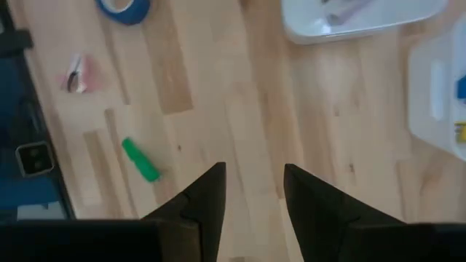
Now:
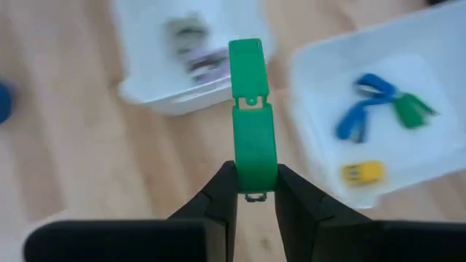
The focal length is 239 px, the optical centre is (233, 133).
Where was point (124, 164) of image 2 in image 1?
[244, 79]
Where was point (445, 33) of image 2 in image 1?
out of view
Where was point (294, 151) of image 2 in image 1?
[401, 99]
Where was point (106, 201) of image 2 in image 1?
[226, 108]
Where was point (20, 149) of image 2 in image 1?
[156, 49]
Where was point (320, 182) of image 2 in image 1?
[414, 131]
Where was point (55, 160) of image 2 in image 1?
[185, 64]
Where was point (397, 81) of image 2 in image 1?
out of view
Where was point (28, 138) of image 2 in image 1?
[163, 40]
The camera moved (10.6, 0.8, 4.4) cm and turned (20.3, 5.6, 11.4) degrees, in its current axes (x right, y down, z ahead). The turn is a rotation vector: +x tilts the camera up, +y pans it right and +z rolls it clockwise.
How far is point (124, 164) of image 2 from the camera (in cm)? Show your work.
In image 1: (244, 79)
Lens distortion: small
Corrected for the turn = (244, 79) rotated by (-20.3, -5.6, -11.4) degrees = (218, 165)
Parallax in x = 218 - 124 = 94 px
Pixels from centre = 218 - 233 = -15 px
Depth = (focal length * move right - pixels from centre * move ahead) / parallax = (239 * 10.6 - (-15) * 4.4) / 94 = (2533.4 - (-66)) / 94 = 2599.4 / 94 = 27.7 cm
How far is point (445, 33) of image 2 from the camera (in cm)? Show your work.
In image 1: out of view, so can't triangulate
Depth ~ 23.9 cm
